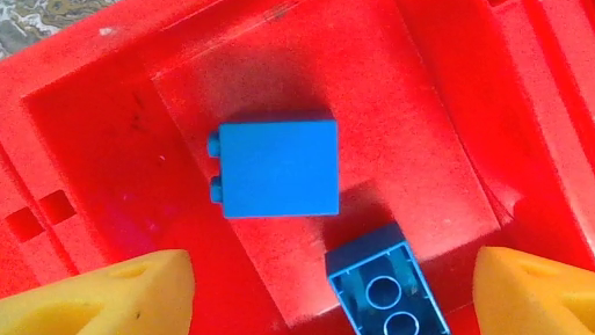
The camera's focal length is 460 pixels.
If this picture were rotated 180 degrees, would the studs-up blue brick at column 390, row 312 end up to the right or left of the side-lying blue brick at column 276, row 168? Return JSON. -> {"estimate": "left"}
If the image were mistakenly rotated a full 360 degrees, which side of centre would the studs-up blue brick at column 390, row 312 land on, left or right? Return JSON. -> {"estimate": "right"}
